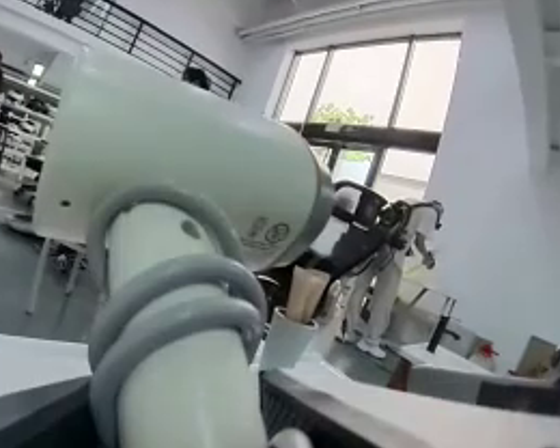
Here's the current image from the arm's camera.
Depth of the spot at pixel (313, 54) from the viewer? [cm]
Maybe 643.6 cm.
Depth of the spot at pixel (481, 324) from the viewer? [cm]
Maybe 347.4 cm.
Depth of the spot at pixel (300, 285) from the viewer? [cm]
Maybe 54.4 cm.
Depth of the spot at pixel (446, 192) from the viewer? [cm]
Maybe 407.7 cm.
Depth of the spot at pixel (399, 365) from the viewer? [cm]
Maybe 127.9 cm.
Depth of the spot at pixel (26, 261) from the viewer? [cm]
Maybe 154.9 cm.
